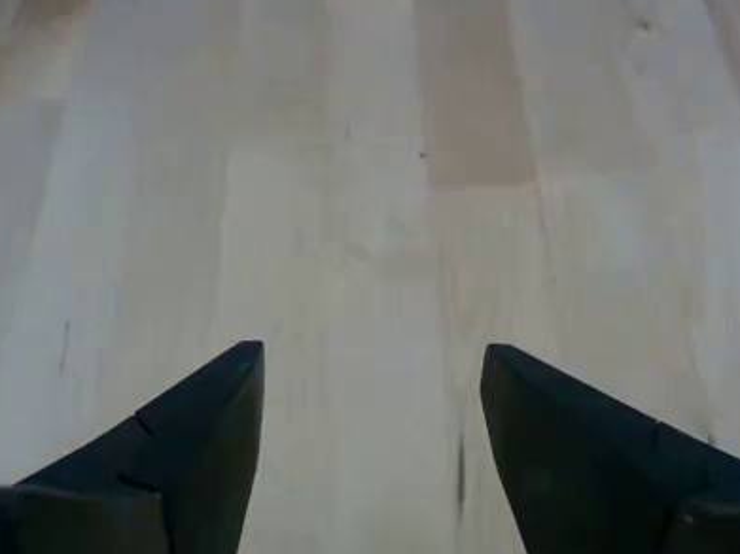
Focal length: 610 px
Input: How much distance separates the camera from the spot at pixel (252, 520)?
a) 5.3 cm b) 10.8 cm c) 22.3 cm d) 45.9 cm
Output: c
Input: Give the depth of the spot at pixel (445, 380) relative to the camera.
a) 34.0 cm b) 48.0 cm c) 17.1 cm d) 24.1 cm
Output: d
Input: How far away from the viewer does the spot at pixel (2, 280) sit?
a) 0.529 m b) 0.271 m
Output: b
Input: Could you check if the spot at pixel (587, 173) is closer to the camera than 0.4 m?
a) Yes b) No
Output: a
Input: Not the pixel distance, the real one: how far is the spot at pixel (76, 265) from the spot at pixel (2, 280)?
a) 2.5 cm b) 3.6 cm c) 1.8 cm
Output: b
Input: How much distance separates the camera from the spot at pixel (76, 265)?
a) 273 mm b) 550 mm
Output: a
